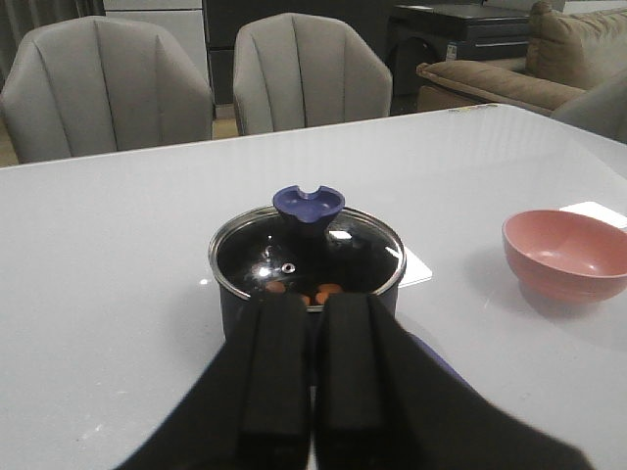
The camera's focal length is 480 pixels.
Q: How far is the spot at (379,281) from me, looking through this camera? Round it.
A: ~0.39 m
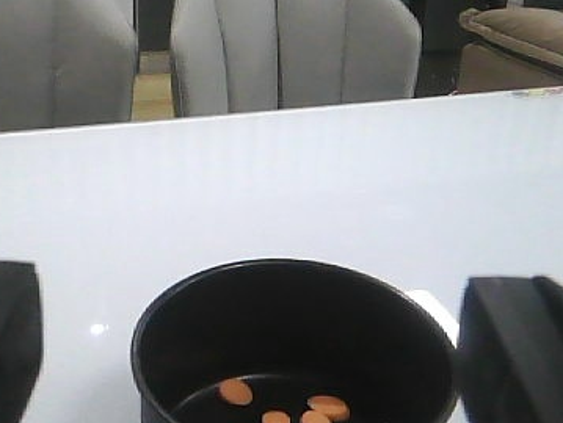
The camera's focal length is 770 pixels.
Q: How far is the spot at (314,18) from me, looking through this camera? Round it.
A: ~1.40 m
